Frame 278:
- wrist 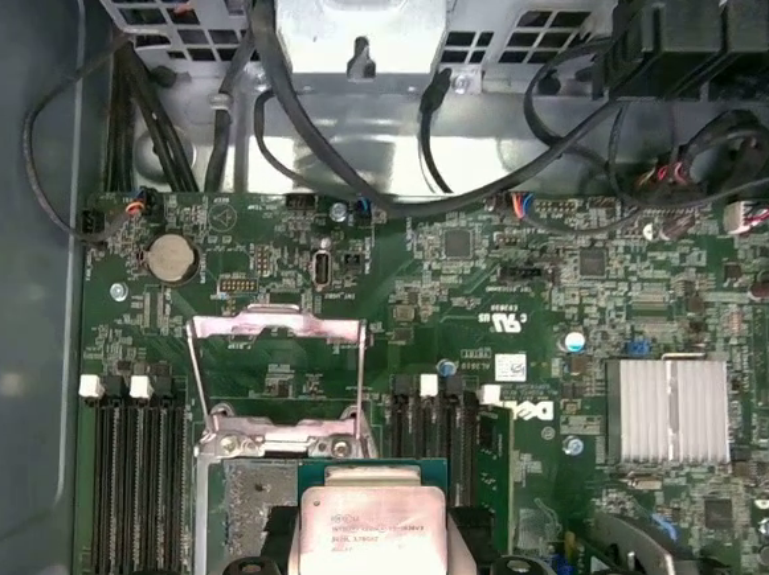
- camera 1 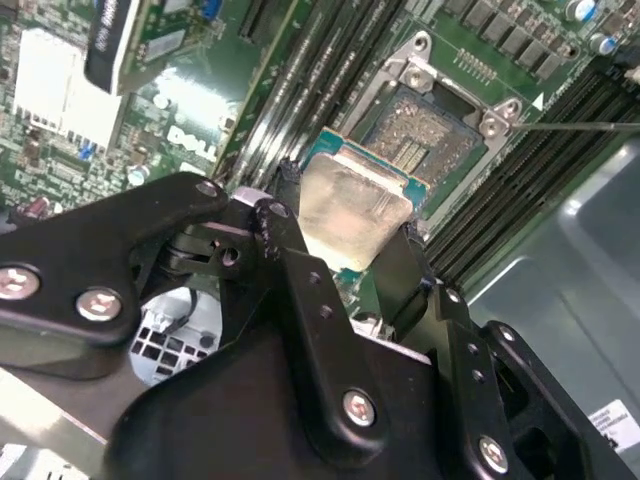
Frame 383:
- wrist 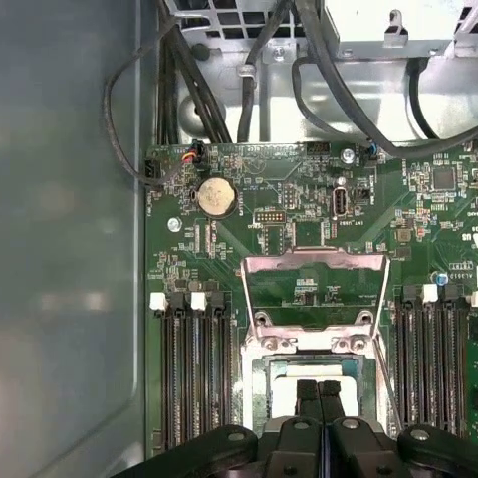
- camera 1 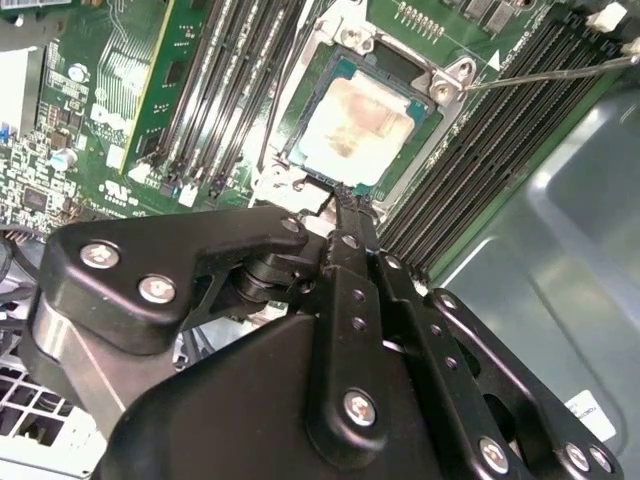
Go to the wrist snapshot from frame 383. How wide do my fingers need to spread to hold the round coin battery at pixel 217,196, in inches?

Best guess: 0.9 in.

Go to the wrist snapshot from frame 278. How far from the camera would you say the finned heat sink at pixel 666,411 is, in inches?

Somewhere near 8.2 in.

